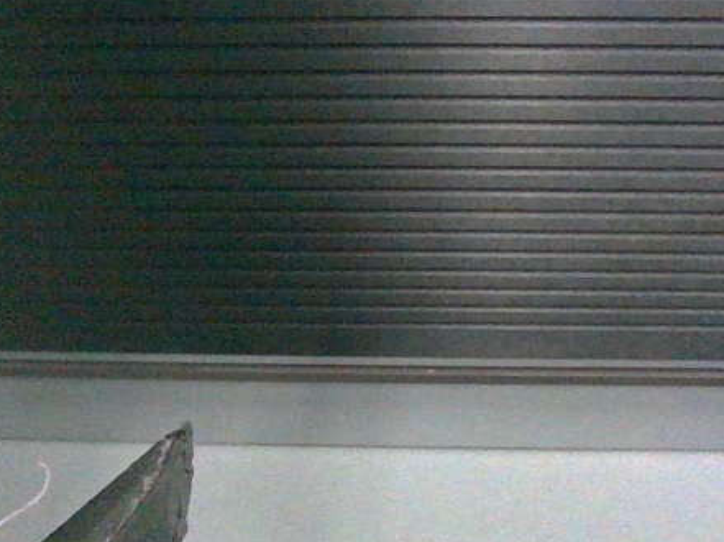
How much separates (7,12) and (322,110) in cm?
28.3

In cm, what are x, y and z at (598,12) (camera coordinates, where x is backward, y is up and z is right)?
(-56.4, 22.3, 20.4)

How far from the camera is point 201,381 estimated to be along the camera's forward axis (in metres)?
0.769

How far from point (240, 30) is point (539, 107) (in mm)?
275

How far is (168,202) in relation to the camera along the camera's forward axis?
0.664m

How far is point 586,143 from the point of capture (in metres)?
0.612

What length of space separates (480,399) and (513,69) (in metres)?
0.372

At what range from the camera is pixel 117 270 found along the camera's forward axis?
0.701 meters

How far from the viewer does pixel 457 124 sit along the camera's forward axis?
61.5 cm

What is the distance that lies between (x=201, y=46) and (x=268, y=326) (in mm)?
288

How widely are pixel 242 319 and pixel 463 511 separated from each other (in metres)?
0.327

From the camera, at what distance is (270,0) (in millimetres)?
580

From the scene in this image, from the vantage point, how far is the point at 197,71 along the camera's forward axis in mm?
607

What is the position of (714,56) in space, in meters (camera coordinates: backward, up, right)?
(-0.573, 0.190, 0.313)

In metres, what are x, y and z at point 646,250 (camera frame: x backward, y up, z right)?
(-0.661, 0.021, 0.291)

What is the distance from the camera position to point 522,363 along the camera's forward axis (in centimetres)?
72.2

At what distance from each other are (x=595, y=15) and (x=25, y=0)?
0.491 metres

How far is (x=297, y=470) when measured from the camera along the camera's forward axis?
78.1 centimetres
